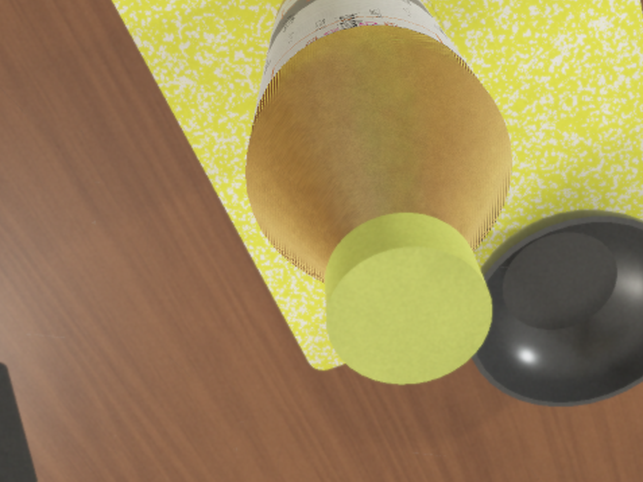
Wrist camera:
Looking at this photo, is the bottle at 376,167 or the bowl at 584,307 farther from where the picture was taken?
The bowl is further away.
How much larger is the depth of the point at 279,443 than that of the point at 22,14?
I'd say 120 mm.
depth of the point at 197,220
Approximately 353 mm.
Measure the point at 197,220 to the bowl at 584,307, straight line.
Approximately 206 mm.
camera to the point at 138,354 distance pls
Its depth is about 392 mm.
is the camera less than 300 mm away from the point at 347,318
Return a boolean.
true
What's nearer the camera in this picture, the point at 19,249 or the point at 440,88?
That would be the point at 440,88.
